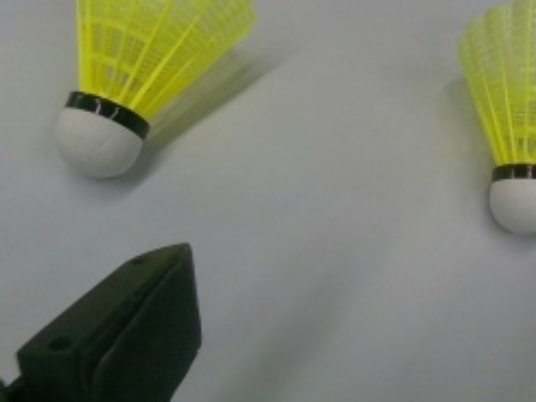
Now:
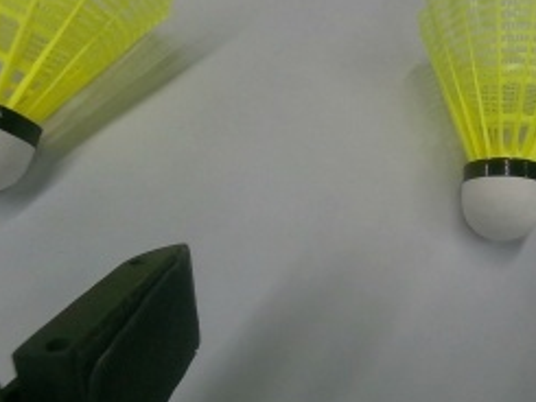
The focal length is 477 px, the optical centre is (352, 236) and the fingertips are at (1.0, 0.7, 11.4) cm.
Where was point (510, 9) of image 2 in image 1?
out of view
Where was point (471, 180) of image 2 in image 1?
[498, 181]
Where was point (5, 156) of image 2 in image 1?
[126, 147]
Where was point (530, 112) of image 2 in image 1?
out of view
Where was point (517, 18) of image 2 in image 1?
out of view
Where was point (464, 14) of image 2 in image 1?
[499, 42]
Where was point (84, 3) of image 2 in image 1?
[193, 27]
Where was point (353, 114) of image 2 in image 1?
[397, 122]
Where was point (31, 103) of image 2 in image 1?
[146, 105]
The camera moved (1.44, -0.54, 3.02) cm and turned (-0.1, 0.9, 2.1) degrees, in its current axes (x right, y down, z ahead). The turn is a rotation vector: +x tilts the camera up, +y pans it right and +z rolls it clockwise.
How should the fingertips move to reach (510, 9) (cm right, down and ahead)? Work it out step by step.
Same point in image 1: out of view, so can't triangulate
Depth ≈ 14.4 cm
Right of the camera = (x − centre x) × depth ÷ focal length = (510 − 352) × 14.4 ÷ 477 = 4.8 cm
Down from the camera = (y − centre y) × depth ÷ focal length = (9 − 236) × 14.4 ÷ 477 = -6.9 cm
Offset = (right, down, depth) − fingertips = (4.8, -6.9, 14.4) − (1.0, 0.7, 11.4) = (3.8, -7.6, 3.0) cm
If I closed now, would that point be between the fingertips? no
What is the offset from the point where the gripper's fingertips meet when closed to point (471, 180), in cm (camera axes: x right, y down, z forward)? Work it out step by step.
Same point in image 1: (498, 181)
Lens distortion: small
With the camera's turn undone = (498, 181) rotated by (0.1, -0.9, -2.1) degrees = (488, 175)
Shift in x = 488 − 471 = 17 px
Pixels from centre = 488 − 352 = 136 px
Depth = (focal length × move right − pixels from centre × move ahead) ÷ shift = (477 × 1.44 − 136 × 3.02) ÷ 17 = (686.88 − 410.72) ÷ 17 = 276.16 ÷ 17 = 16.2 cm
Right of the camera = (x − centre x) × depth ÷ focal length = (471 − 352) × 16.2 ÷ 477 = 4.0 cm
Down from the camera = (y − centre y) × depth ÷ focal length = (180 − 236) × 16.2 ÷ 477 = -1.9 cm
Offset = (right, down, depth) − fingertips = (4.0, -1.9, 16.2) − (1.0, 0.7, 11.4) = (3.0, -2.6, 4.8) cm
If I closed now, would that point be between the fingertips? no
